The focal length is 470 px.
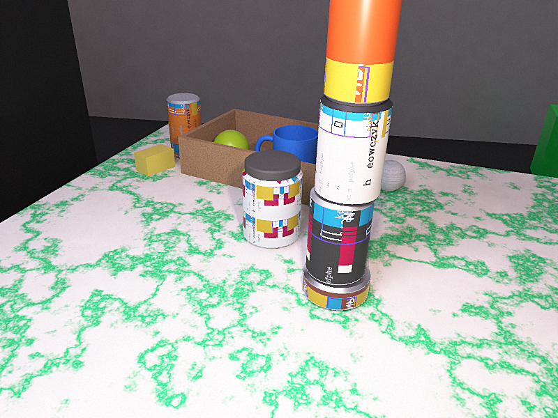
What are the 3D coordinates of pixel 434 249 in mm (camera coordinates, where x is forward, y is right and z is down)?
(695, 231, 60)

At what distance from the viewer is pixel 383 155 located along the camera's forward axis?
489 millimetres

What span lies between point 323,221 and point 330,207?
0.068 feet

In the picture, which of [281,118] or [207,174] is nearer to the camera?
[207,174]

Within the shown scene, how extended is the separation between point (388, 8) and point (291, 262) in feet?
1.19

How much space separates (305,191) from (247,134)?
29.4cm

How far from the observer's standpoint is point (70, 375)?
1.569ft

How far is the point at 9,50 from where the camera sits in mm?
985

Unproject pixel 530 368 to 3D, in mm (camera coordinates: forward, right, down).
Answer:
(500, 269, 171)

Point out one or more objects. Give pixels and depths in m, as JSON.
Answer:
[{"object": "jar", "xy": [271, 198], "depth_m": 0.639}, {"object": "can", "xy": [351, 152], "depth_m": 0.469}]

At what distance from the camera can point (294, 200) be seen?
25.84 inches

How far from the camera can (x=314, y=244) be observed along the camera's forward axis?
0.55m

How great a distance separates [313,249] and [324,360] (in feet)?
0.41

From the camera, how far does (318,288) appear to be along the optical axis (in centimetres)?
56.2

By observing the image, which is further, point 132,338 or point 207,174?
point 207,174

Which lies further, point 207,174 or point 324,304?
point 207,174

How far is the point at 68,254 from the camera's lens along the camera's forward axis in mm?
663

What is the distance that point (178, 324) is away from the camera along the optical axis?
1.789 feet
